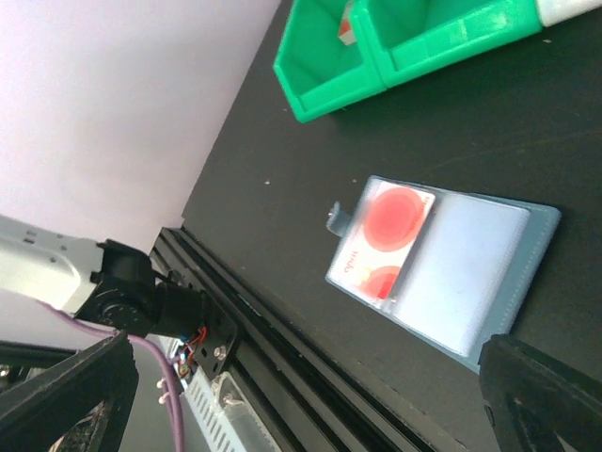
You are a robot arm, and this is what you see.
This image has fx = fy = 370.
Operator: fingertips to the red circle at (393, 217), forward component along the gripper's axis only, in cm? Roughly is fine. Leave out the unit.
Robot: 19
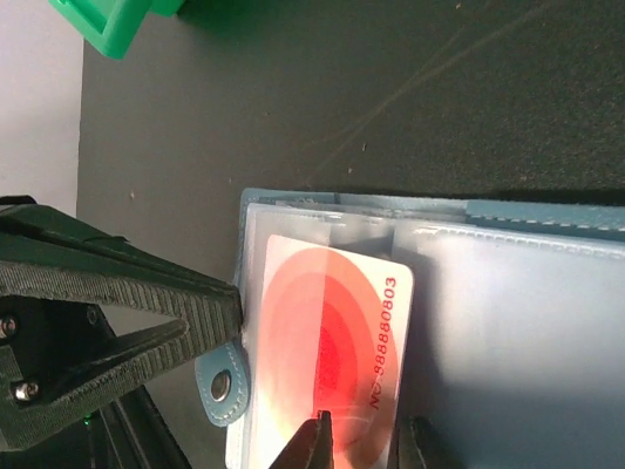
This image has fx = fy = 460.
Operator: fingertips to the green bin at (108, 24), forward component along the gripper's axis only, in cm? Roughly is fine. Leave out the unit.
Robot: 15
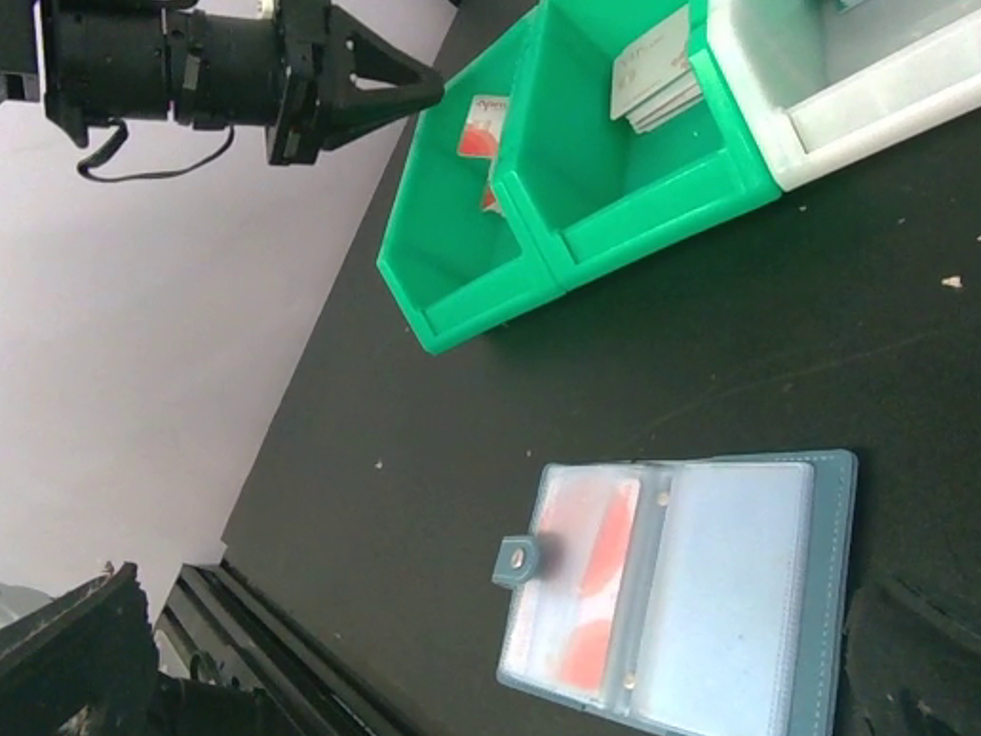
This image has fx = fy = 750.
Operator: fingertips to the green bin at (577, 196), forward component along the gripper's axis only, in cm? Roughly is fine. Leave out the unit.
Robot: 32
